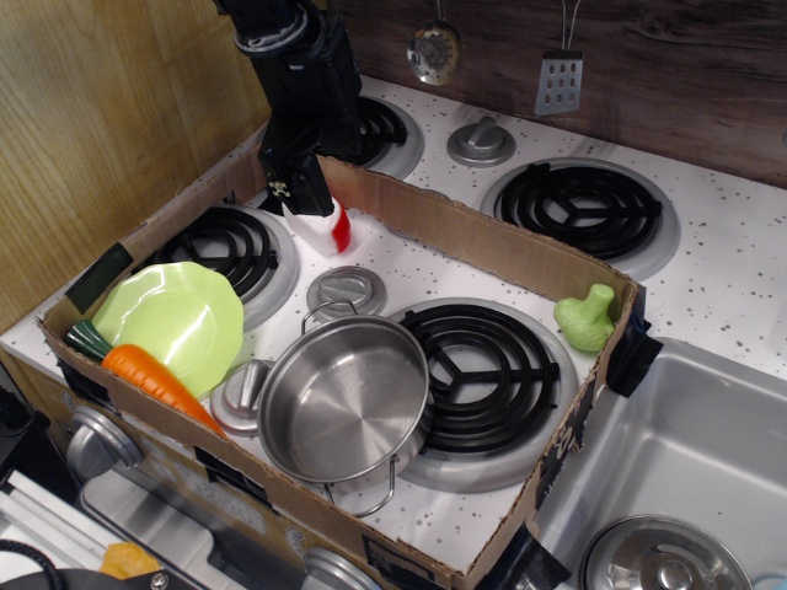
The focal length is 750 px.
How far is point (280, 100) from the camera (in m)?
0.407
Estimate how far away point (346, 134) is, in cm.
47.2
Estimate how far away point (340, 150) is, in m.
0.485
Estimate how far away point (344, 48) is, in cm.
39.3
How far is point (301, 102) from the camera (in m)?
0.404
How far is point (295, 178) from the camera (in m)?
0.416
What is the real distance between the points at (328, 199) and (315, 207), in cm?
1.1
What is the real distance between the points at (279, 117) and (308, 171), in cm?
3.5
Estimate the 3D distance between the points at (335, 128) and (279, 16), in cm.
10.7
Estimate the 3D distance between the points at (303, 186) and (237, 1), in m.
0.102
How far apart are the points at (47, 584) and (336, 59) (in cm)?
27.0
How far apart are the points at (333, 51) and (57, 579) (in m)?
0.268
